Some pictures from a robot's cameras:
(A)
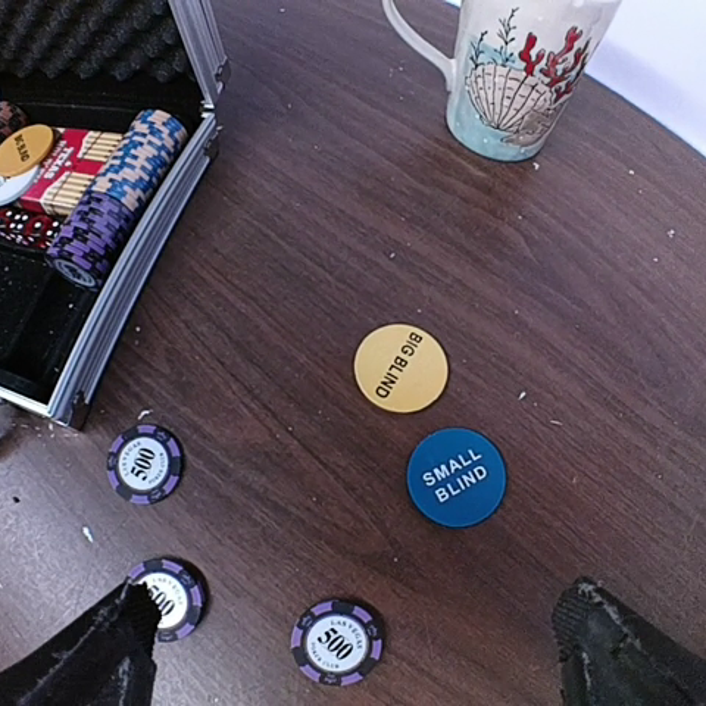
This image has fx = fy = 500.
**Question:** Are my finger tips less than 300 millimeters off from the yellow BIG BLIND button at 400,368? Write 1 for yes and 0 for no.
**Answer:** 1

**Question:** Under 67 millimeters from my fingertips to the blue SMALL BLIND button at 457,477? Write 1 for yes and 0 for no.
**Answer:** 0

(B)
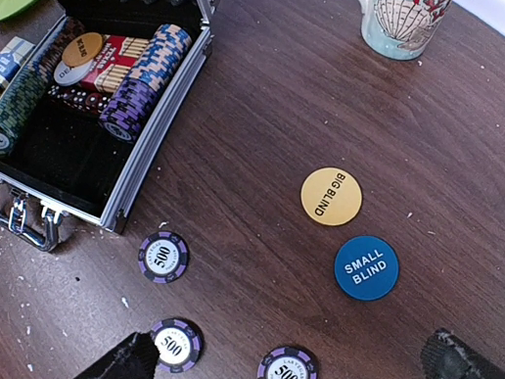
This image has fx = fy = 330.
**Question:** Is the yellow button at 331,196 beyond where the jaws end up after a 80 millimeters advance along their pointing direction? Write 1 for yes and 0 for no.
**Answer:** 1

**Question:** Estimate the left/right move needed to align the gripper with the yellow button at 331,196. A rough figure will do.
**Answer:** 34 millimeters right

